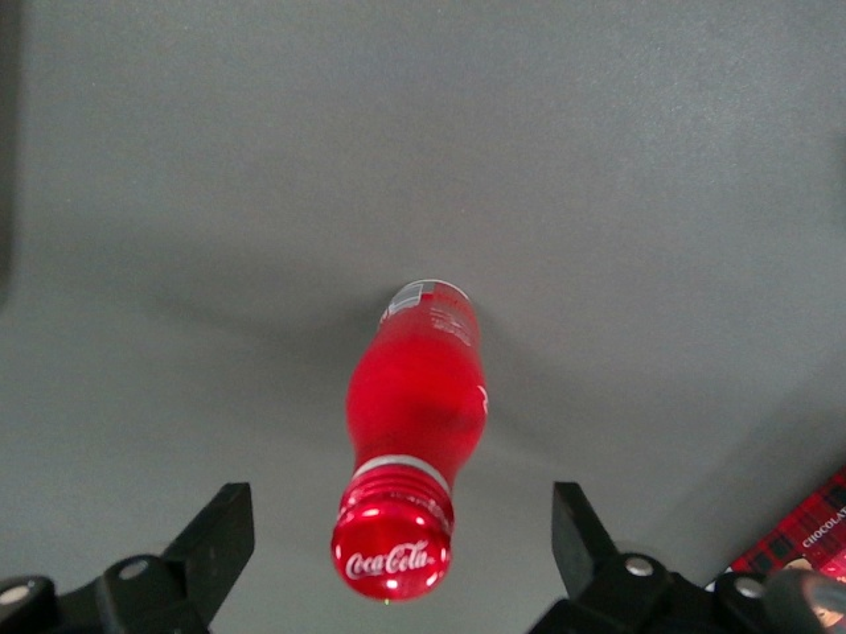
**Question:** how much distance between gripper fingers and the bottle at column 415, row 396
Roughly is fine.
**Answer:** 3 cm

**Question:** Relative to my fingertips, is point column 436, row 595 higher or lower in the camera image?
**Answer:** lower

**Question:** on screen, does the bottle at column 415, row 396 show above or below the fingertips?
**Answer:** above

